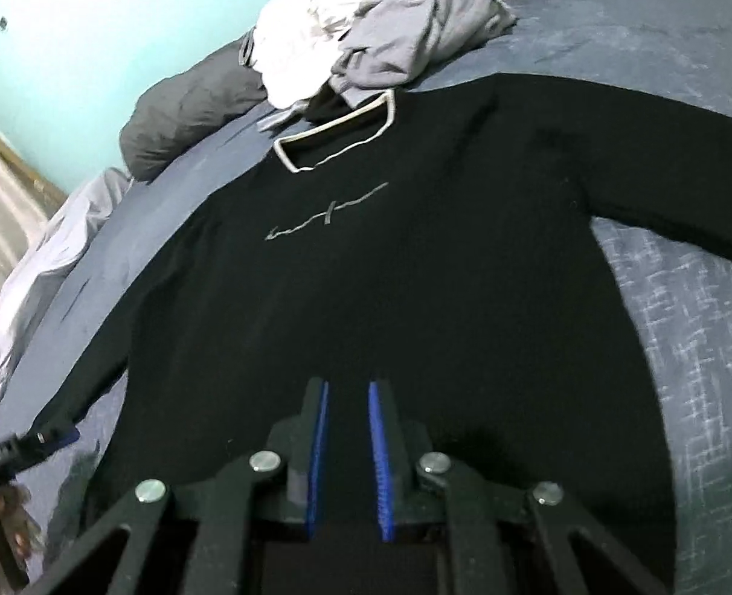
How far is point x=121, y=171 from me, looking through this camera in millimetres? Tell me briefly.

1253 millimeters or so.

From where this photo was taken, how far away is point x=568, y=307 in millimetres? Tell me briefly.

Close to 166 millimeters.

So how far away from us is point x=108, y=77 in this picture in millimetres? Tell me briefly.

The camera is 1010 millimeters from point x=108, y=77.

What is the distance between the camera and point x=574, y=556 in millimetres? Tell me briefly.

It's roughly 50 millimeters from the lens.

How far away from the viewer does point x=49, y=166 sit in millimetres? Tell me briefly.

Around 1352 millimeters.

